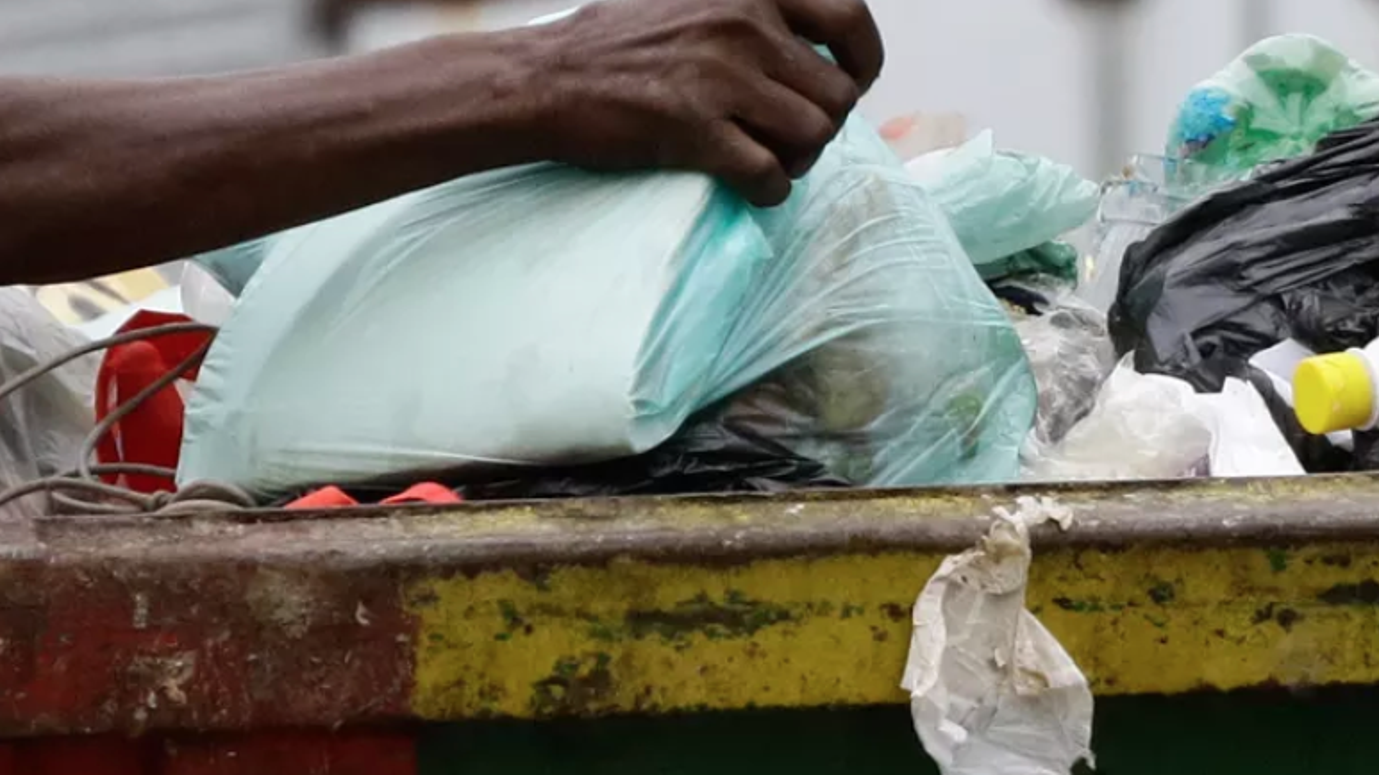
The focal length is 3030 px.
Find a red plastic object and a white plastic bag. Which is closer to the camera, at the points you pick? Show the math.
Red plastic object: at (150, 415), depth ~ 123.6 cm
White plastic bag: at (620, 324), depth ~ 103.1 cm
Comparison: 103.1 < 123.6
Closer to the camera: white plastic bag
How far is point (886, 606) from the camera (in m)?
0.860
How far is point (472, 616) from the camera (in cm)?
85.9
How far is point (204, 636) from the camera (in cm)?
85.5
